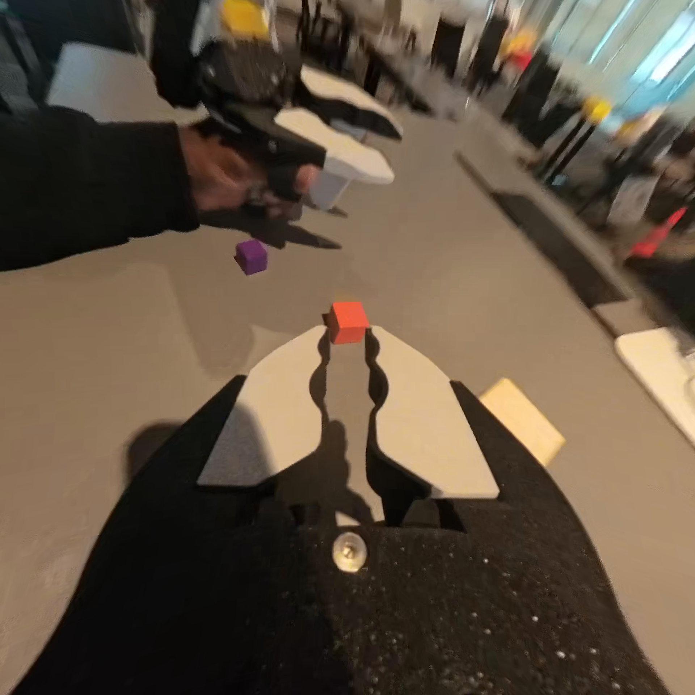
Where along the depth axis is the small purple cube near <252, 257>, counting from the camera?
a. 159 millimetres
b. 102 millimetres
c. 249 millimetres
c

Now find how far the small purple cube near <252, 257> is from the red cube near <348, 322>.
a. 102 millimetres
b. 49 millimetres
a

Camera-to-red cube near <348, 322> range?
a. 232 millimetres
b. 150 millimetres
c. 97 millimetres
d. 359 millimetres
a

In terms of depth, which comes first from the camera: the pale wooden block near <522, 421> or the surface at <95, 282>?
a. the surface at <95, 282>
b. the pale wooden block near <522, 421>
b

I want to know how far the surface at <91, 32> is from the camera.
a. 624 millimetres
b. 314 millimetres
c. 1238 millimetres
c

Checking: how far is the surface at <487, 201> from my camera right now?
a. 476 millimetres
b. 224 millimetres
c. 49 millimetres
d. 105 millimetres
a

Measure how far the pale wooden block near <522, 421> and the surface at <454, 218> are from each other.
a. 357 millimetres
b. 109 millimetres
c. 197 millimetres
a

